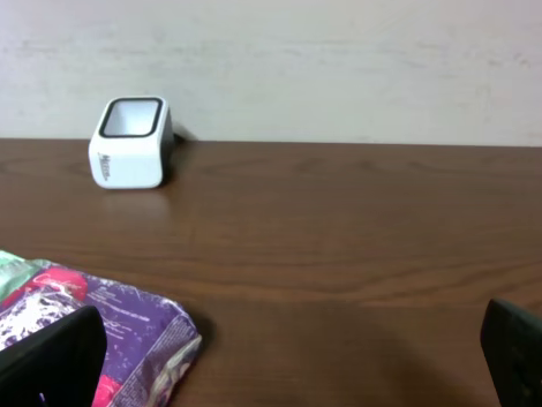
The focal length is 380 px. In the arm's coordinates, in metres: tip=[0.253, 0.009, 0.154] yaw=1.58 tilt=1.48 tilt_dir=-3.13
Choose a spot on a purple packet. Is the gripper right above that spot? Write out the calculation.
Purple packet: at (153, 338)
Where the gripper would land: below the image
Offset right in the image: about -0.081 m
Offset up in the image: about 0.086 m
Image right, in the arm's axes = (cos(yaw), sin(yaw)) = (cos(1.58), sin(1.58)) = (-0.009, 1.000)
Image up, in the arm's axes = (-sin(yaw), cos(yaw)) = (-1.000, -0.009)
Move = offset right * image right + offset up * image up = -0.081 * (-0.009, 1.000) + 0.086 * (-1.000, -0.009) = (-0.085, -0.082) m
New position = tip + move = (0.253, 0.009) + (-0.085, -0.082) = (0.168, -0.073) m
Distance to move = sqrt((-0.085)^2 + (-0.082)^2) = 0.118 m
Lined up (within 0.02 m)? 0.118 >= 0.02, so no
